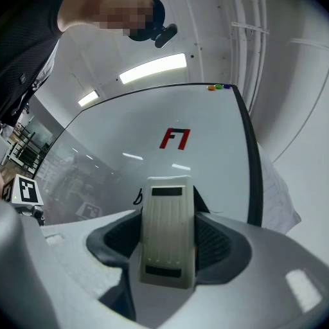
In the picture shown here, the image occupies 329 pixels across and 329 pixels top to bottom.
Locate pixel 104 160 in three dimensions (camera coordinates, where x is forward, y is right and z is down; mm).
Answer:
(206, -139, -9)

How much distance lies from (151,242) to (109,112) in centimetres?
51.6

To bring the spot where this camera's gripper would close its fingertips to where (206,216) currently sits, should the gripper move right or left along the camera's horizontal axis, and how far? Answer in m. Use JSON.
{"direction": "right", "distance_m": 0.039}

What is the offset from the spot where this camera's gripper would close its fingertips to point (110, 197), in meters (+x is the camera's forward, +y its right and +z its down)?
(0.041, -0.087, 0.004)

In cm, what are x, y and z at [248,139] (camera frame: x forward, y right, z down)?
(13.9, 15.3, -4.5)

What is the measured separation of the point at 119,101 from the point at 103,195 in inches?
20.74

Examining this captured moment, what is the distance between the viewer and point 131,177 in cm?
15.9

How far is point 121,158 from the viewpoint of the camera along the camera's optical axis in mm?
193

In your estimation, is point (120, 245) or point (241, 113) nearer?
point (120, 245)

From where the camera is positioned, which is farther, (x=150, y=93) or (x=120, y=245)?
(x=150, y=93)

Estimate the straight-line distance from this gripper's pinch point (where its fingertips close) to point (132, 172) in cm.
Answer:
8.7

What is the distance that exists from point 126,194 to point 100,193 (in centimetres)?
5.9

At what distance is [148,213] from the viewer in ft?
0.292

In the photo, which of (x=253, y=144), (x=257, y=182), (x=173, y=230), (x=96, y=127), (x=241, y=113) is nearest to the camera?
(x=173, y=230)

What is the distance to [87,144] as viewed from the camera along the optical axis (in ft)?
0.937

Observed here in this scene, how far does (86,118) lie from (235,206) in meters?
0.814

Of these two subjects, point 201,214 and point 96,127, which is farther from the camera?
point 96,127

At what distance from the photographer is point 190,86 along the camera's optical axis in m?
0.348

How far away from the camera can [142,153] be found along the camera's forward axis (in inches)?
7.24

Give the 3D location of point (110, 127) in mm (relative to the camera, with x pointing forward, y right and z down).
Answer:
(296, -186, -126)

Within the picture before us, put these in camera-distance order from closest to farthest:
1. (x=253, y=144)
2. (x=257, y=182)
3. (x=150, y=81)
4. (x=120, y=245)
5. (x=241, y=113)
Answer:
(x=120, y=245), (x=257, y=182), (x=253, y=144), (x=241, y=113), (x=150, y=81)

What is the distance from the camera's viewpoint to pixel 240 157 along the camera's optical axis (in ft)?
0.417

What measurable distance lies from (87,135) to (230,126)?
18.62 inches

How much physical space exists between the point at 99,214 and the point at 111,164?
0.099 meters

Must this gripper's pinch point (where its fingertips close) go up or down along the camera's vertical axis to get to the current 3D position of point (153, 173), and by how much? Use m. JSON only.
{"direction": "up", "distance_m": 0.037}

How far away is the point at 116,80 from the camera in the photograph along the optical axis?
0.807 metres

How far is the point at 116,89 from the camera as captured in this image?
34.90 inches
